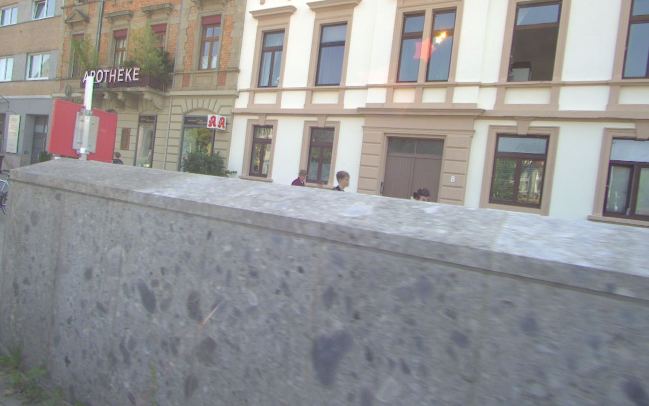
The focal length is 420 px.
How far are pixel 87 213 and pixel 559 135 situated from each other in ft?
38.2

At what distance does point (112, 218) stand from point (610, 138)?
11848 millimetres

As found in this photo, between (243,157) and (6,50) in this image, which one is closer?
(243,157)

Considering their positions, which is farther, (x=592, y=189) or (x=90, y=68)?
(x=90, y=68)

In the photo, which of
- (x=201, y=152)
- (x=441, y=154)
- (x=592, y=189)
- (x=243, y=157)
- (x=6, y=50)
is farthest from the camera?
(x=6, y=50)

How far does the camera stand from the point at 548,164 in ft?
36.9

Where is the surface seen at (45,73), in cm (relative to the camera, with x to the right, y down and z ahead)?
(-1645, -734, 2357)

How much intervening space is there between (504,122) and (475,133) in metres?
0.77

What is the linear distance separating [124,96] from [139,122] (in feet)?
4.13

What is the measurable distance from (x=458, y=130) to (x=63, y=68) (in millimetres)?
20881

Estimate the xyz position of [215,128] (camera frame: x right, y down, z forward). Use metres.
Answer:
(-4.30, -2.79, 16.08)

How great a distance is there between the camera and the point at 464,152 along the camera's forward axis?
39.5 feet

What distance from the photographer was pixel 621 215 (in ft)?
35.0

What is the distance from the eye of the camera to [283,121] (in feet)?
49.8

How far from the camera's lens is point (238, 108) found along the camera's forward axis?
635 inches

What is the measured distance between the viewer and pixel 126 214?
218 centimetres

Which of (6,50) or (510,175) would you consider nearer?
(510,175)

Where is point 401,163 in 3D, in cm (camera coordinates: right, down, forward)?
(239, -120, 1326)

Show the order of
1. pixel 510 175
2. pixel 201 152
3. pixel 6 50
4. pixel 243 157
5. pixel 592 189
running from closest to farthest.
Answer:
pixel 592 189 → pixel 510 175 → pixel 243 157 → pixel 201 152 → pixel 6 50

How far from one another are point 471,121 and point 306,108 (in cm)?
556

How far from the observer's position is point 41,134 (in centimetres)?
2382

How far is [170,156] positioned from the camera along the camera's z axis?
1761 cm

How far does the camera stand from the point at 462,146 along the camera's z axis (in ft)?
39.6
